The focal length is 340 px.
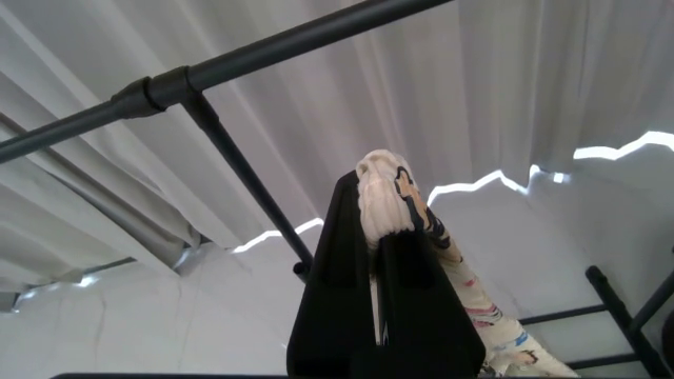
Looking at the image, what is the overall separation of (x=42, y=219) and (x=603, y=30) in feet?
7.22

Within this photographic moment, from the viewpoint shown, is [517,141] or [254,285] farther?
[254,285]

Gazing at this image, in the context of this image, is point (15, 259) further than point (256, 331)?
Yes

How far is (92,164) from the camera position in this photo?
1.27 m

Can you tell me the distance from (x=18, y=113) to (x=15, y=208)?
1.883 feet

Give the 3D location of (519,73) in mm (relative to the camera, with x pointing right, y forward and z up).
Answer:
(581, 1064, 375)

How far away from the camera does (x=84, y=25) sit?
35.30 inches

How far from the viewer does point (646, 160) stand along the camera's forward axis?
1295 mm

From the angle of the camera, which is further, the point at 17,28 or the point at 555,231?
the point at 555,231

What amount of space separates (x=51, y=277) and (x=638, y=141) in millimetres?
2832

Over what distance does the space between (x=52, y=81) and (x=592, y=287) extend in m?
1.79

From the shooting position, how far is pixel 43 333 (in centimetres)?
175.9

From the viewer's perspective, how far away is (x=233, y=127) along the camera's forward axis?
1.17m

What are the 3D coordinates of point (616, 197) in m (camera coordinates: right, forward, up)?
(1.040, 1.247, -0.019)

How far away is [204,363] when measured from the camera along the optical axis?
4.485 feet

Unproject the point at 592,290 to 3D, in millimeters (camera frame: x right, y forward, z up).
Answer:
(824, 1081, -314)

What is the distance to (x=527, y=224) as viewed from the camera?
1.29m

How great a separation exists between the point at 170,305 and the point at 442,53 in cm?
157.3

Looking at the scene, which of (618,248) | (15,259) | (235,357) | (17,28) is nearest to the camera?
(17,28)

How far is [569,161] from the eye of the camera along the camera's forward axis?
1312 millimetres

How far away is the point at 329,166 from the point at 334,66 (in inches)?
17.25

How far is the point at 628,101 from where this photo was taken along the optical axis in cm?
116.7

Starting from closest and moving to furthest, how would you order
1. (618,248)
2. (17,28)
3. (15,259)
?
(17,28) < (618,248) < (15,259)
